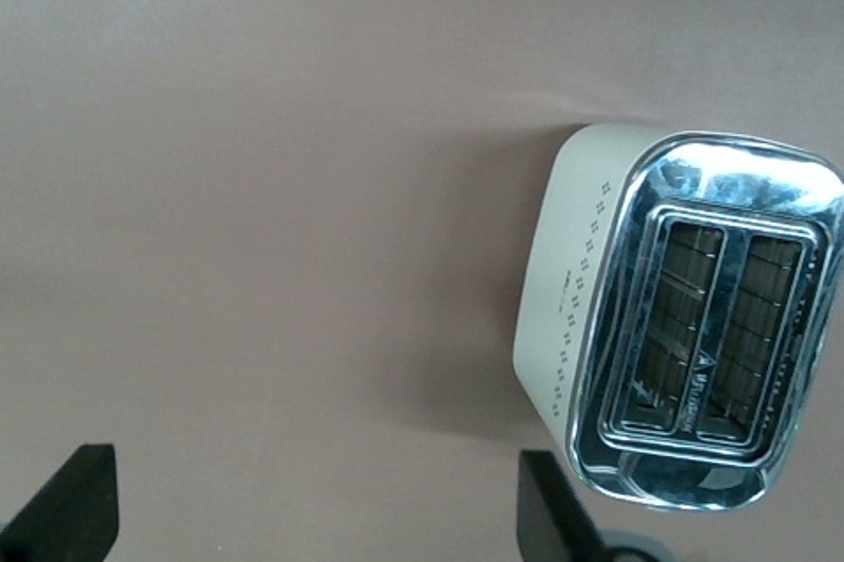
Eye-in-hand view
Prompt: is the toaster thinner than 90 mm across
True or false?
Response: False

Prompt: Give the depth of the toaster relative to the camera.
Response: Around 445 mm

